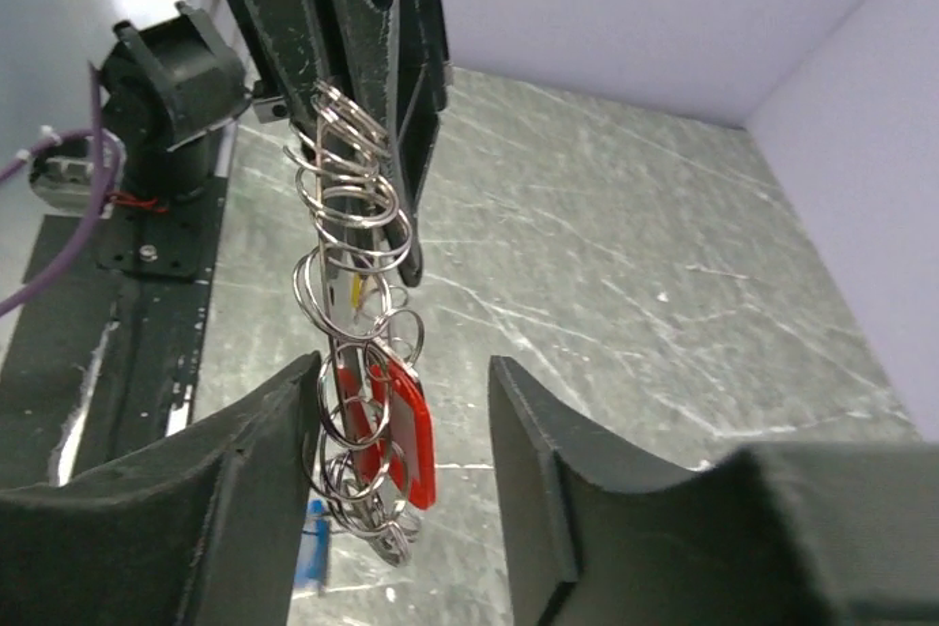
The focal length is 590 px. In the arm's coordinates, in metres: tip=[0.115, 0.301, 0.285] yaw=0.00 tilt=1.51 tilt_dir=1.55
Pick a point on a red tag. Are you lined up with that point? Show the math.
Red tag: at (413, 436)
Where the gripper would land, going straight down: (293, 582)
Gap right in the picture ~ 0.001 m
Gap up in the picture ~ -0.020 m, ignoring height (the point only appears above the landing spot because of the viewpoint)
Picture right, in the arm's axes = (cos(yaw), sin(yaw)) = (cos(0.00), sin(0.00)) = (1.000, 0.000)
Picture up, in the arm's axes = (-sin(yaw), cos(yaw)) = (0.000, 1.000)
Move = gap right * picture right + gap up * picture up = 0.001 * (1.000, 0.000) + (-0.020) * (0.000, 1.000) = (0.001, -0.020) m
New position = tip + move = (0.115, 0.301) + (0.001, -0.020) = (0.116, 0.281) m
Distance to move = sqrt(0.001**2 + (-0.020)**2) = 0.02002 m
Lined up (within 0.02 m)? 0.02002 >= 0.02, so no
